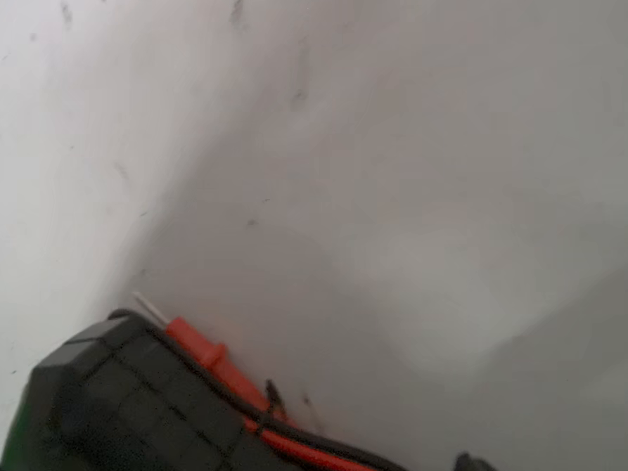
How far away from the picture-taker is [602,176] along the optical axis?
0.107m

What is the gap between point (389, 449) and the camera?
0.123 meters

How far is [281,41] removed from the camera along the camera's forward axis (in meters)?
0.126

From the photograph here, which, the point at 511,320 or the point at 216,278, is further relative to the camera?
the point at 216,278

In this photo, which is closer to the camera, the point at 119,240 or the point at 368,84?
the point at 368,84

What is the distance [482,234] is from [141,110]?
0.100m

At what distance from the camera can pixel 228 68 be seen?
0.130 meters

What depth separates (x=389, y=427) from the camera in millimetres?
123

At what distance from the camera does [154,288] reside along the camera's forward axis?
0.141 metres

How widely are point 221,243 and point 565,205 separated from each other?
0.267 feet

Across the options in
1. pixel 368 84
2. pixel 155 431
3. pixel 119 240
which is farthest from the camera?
pixel 119 240

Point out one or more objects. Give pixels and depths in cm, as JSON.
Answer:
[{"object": "multimeter", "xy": [164, 454], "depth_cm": 9.6}]

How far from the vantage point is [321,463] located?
116mm

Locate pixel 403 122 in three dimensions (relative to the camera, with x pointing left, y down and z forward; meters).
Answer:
(-0.020, -0.025, 0.118)

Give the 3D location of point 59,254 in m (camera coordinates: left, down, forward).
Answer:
(0.089, 0.006, 0.152)

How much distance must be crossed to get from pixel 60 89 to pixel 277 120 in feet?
0.271

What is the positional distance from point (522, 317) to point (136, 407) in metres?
0.085

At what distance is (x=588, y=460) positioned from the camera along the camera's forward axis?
11.2cm
